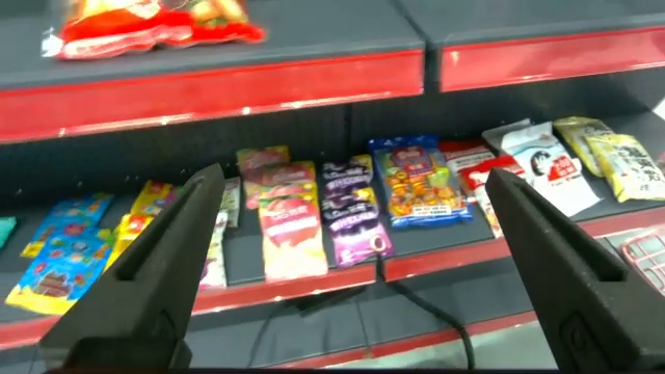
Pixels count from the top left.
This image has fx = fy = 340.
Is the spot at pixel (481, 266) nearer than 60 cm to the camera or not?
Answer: no
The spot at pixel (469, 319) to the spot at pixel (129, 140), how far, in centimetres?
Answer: I get 95.5 cm.
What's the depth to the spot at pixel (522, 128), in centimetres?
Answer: The depth is 81.6 cm.
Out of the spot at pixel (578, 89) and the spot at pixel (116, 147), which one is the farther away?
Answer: The spot at pixel (578, 89) is further away.
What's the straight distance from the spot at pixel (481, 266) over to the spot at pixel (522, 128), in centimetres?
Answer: Around 45.4 cm.
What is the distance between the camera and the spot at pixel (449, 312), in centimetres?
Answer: 97.4 cm, roughly.
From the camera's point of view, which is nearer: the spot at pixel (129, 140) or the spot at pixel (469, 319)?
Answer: The spot at pixel (129, 140) is nearer.
